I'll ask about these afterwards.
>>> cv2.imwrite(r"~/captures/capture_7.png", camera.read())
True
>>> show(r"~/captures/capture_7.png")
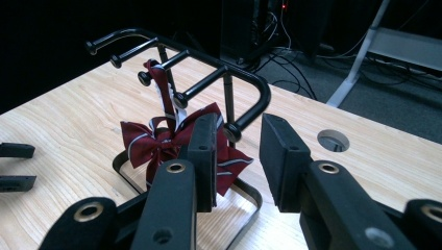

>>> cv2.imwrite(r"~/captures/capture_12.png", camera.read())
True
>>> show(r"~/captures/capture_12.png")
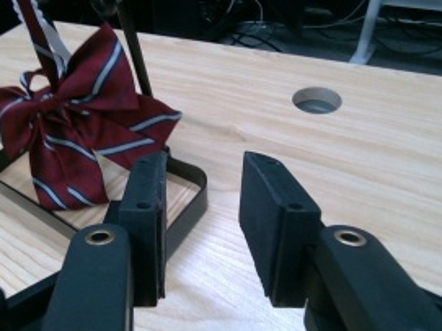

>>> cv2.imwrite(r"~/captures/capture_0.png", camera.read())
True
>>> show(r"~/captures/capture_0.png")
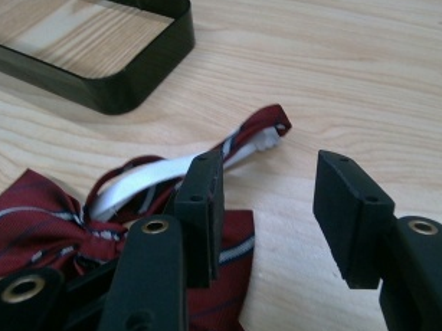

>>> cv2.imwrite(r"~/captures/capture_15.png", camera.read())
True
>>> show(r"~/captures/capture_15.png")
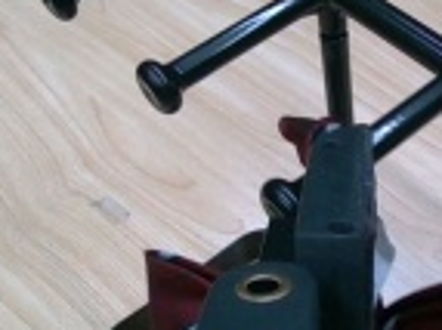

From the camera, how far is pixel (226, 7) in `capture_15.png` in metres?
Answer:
It's 0.471 m away.
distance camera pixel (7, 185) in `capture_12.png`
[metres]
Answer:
Estimated at 0.282 m.
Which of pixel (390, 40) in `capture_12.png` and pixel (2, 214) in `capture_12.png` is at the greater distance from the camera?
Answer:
It's pixel (390, 40) in `capture_12.png`.
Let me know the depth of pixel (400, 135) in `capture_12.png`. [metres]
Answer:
About 0.345 m from the camera.
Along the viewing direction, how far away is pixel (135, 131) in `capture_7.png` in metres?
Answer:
Approximately 0.258 m.
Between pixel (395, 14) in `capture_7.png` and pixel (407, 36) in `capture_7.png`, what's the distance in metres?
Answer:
Just about 0.309 m.
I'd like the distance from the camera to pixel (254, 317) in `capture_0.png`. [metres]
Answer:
Roughly 0.130 m from the viewpoint.
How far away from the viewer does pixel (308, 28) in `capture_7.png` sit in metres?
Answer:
Somewhere near 1.463 m.
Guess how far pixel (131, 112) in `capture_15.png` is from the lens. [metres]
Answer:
Around 0.417 m.
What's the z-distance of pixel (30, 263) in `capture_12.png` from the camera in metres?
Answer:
Looks like 0.260 m.
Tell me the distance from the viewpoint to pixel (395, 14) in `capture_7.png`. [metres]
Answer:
It's about 1.387 m away.
